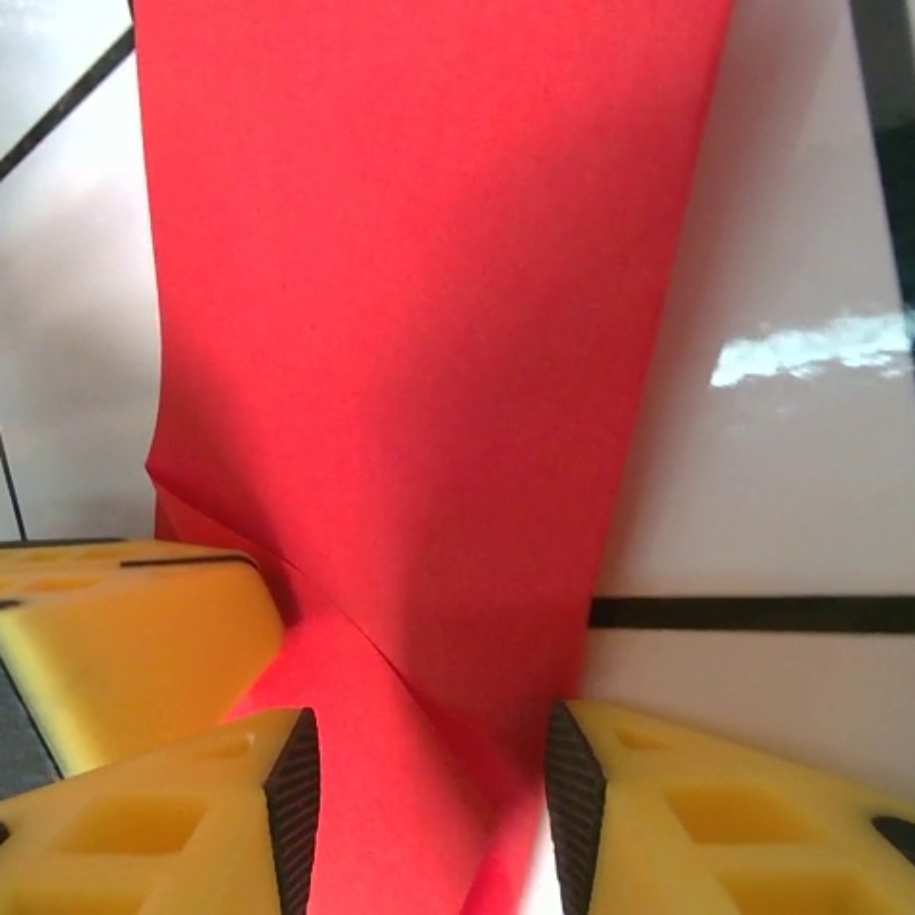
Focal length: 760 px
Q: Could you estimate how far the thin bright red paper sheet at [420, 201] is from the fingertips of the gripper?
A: 6.7cm
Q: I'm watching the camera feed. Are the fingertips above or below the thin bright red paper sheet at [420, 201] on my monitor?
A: below
